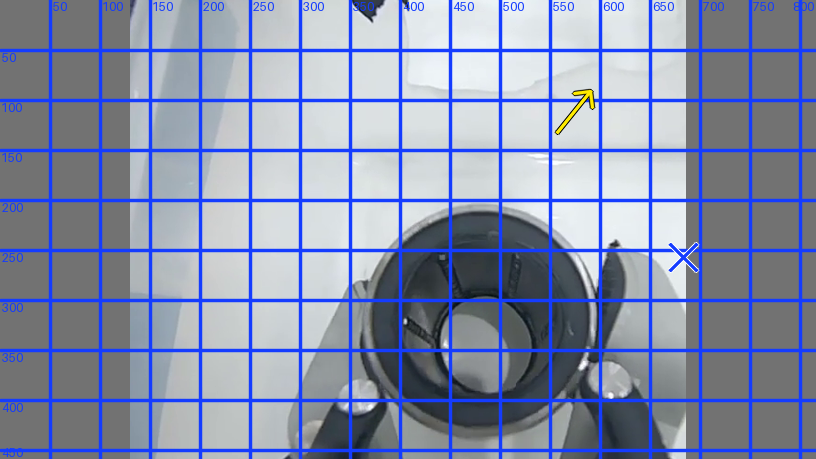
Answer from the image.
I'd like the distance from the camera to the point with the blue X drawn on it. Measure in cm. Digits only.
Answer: 15.5
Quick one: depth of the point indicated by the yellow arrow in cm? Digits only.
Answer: 14.4
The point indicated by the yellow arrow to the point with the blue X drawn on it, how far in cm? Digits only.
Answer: 7.3
